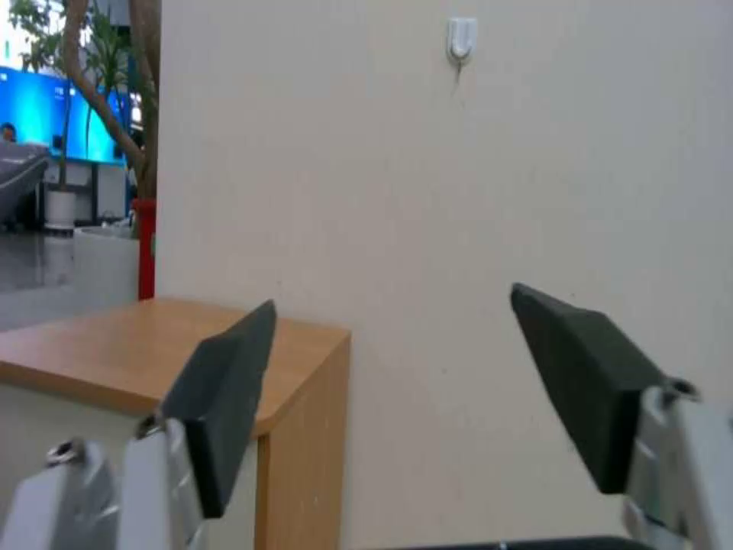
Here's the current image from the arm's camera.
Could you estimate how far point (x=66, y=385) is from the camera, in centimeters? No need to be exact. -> 41 centimeters
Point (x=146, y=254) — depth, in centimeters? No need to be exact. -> 93 centimeters
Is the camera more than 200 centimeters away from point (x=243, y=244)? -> no
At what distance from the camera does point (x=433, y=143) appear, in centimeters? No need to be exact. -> 64 centimeters
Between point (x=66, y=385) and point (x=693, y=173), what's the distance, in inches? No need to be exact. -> 35 inches
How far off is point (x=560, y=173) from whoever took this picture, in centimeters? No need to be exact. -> 61 centimeters
